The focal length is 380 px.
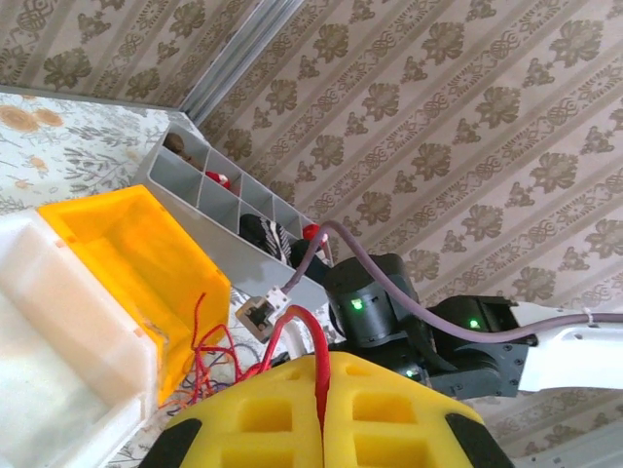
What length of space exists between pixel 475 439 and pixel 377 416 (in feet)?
0.069

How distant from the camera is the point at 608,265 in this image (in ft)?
2.043

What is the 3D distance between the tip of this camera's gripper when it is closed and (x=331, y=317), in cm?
25.6

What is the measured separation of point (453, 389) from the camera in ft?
0.995

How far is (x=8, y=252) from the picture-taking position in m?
0.287

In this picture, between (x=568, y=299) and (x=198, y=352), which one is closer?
(x=198, y=352)

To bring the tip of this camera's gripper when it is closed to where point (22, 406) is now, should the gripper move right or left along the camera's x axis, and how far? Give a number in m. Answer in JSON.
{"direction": "left", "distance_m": 0.211}

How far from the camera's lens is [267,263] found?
49.6 cm

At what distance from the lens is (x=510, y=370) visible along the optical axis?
30.4 cm

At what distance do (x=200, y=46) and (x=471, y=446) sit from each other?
749 millimetres

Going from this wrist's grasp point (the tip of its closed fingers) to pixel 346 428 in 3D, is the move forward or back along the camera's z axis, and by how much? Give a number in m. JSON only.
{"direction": "back", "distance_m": 0.033}

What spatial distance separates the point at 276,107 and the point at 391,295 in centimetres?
55.4

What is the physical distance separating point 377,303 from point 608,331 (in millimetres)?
188

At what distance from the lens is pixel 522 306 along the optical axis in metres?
0.335

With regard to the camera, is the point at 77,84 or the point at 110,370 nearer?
the point at 110,370

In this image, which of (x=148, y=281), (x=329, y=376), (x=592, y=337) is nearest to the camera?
(x=329, y=376)

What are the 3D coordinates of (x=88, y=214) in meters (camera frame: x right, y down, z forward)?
(-0.201, -0.017, 0.334)

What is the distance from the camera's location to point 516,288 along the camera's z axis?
67.7cm

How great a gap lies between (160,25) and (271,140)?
276mm

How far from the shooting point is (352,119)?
703 mm

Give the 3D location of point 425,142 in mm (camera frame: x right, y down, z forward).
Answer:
(197, -163, 671)

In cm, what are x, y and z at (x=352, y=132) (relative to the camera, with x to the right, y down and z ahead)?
(7.1, -19.1, 70.8)

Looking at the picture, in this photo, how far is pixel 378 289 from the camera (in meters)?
0.304

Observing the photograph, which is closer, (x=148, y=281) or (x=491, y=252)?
(x=148, y=281)

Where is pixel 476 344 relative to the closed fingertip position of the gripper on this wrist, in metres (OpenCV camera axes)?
(0.126, 0.052, 0.204)

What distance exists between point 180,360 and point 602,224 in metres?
0.663

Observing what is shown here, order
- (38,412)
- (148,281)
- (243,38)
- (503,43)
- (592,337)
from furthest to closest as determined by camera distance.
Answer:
1. (243,38)
2. (503,43)
3. (148,281)
4. (592,337)
5. (38,412)
